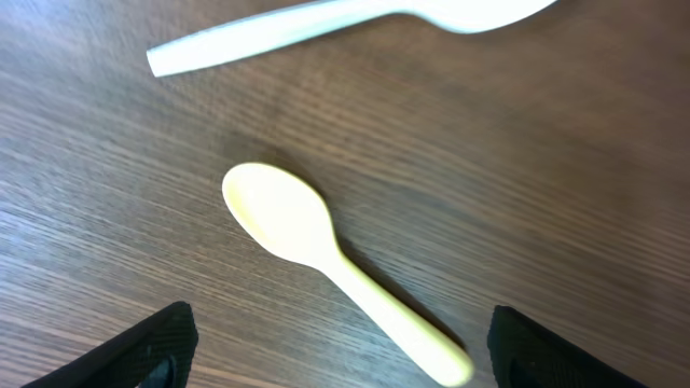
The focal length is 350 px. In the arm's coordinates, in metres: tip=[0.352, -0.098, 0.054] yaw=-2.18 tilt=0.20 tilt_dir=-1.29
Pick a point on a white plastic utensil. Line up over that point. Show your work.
White plastic utensil: pixel (278, 209)
Where the gripper would land: (324, 237)
Offset right in the picture ≈ -0.019 m
Offset up in the picture ≈ 0.013 m
Picture right, in the arm's axes = (cos(yaw), sin(yaw)) = (cos(-2.18), sin(-2.18)) = (-0.572, -0.820)
Picture up, in the arm's axes = (-sin(yaw), cos(yaw)) = (0.820, -0.572)
Move = offset right × picture right + offset up × picture up = -0.019 × (-0.572, -0.820) + 0.013 × (0.820, -0.572) = (0.022, 0.008) m
Target = tip + move = (0.352, -0.098) + (0.022, 0.008) = (0.374, -0.090) m
Distance to move = √(0.022² + 0.008²) = 0.023 m
Lined up to begin with (within 0.02 m)? 0.023 ≥ 0.02, so no
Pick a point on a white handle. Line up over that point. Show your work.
White handle: pixel (442, 359)
Where the gripper would land: (324, 237)
Offset right in the picture ≈ 0.059 m
Offset up in the picture ≈ -0.069 m
Picture right, in the arm's axes = (cos(yaw), sin(yaw)) = (cos(-2.18), sin(-2.18)) = (-0.572, -0.820)
Picture up, in the arm's axes = (-sin(yaw), cos(yaw)) = (0.820, -0.572)
Move = offset right × picture right + offset up × picture up = 0.059 × (-0.572, -0.820) + (-0.069) × (0.820, -0.572) = (-0.090, -0.009) m
Target = tip + move = (0.352, -0.098) + (-0.090, -0.009) = (0.262, -0.107) m
Distance to move = √((-0.090)² + (-0.009)²) = 0.090 m
Lined up to begin with (within 0.02 m)? 0.090 ≥ 0.02, so no
